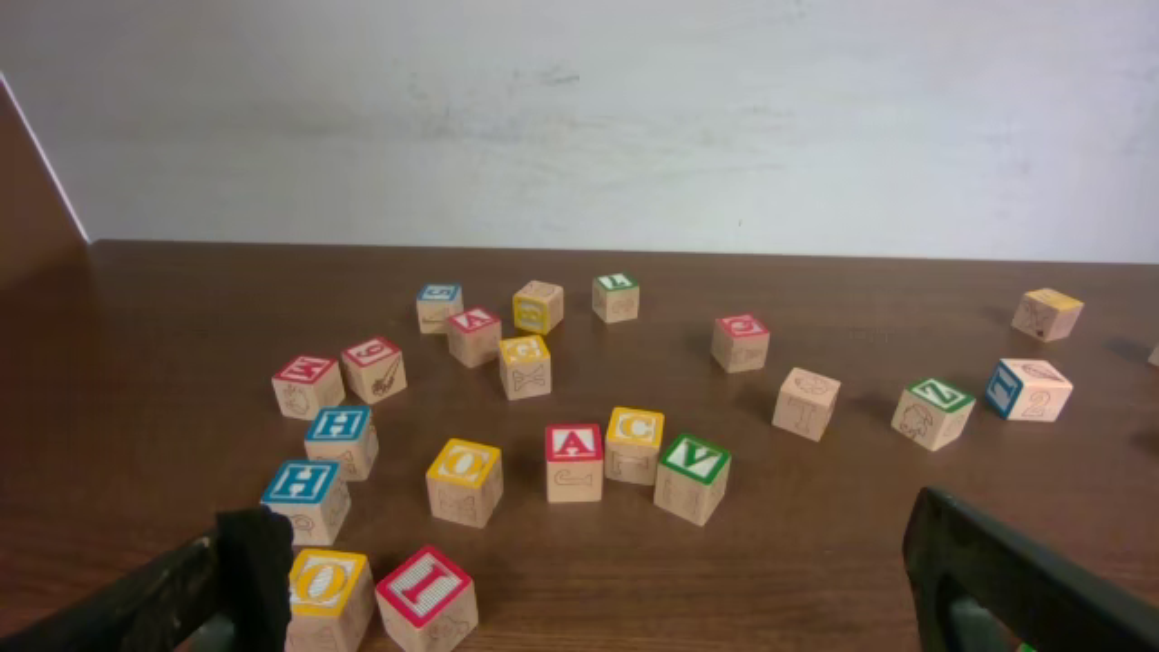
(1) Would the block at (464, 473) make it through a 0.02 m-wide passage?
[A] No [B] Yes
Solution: [A]
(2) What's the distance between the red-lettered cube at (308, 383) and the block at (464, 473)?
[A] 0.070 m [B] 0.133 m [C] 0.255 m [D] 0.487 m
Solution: [B]
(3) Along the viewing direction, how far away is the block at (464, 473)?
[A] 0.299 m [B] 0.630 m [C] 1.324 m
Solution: [A]
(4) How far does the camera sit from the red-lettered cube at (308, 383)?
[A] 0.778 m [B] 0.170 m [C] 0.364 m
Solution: [C]
